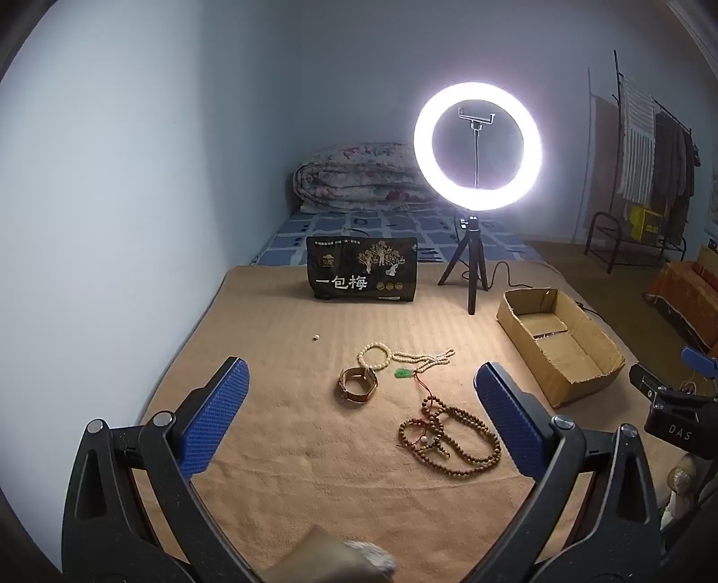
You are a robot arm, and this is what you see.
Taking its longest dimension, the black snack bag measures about 235 mm.
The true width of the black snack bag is 130 mm.
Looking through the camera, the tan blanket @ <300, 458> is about 296 mm away.
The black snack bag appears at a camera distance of 590 mm.
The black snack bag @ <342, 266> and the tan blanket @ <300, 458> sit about 395 mm from each other.
